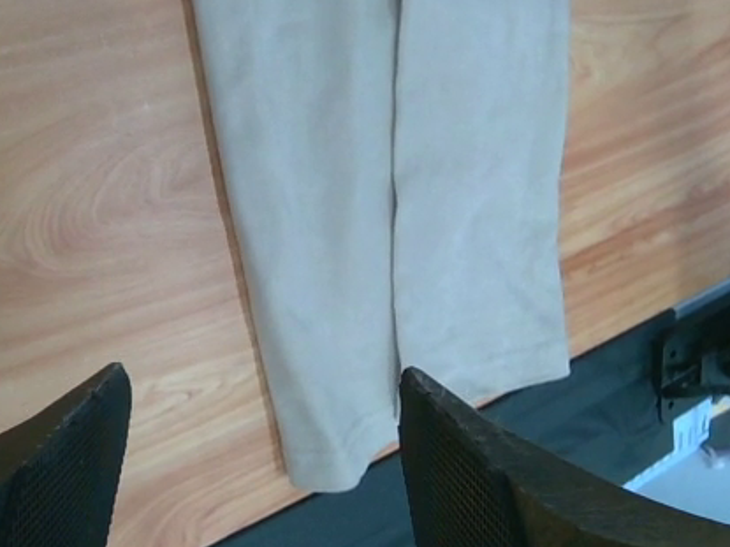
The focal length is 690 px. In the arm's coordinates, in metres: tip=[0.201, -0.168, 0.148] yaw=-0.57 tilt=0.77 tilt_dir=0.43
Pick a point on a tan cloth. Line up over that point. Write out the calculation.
Tan cloth: at (389, 175)
Going straight down, the gripper lands at: (99, 266)
Offset right in the image ≈ 0.139 m
Offset up in the image ≈ 0.031 m
Image right, in the arm's axes = (cos(yaw), sin(yaw)) = (cos(-0.57), sin(-0.57)) = (0.842, -0.540)
Image up, in the arm's axes = (-sin(yaw), cos(yaw)) = (0.540, 0.842)
Move = offset right × image right + offset up × image up = 0.139 × (0.842, -0.540) + 0.031 × (0.540, 0.842) = (0.134, -0.049) m
New position = tip + move = (0.201, -0.168) + (0.134, -0.049) = (0.335, -0.217) m
Length of the move = √(0.134² + (-0.049)²) = 0.143 m
Lined up to begin with (within 0.02 m)? 0.143 ≥ 0.02, so no
